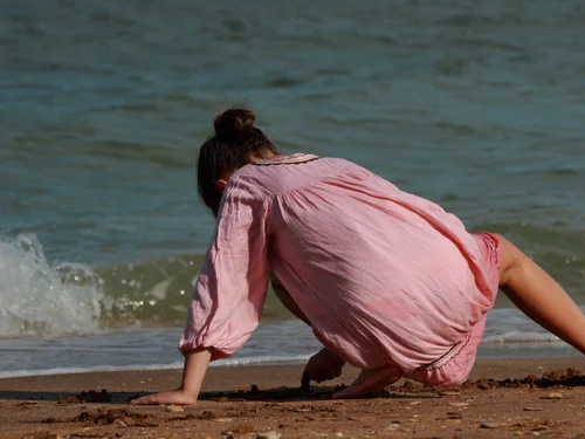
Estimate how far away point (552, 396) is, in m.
6.56
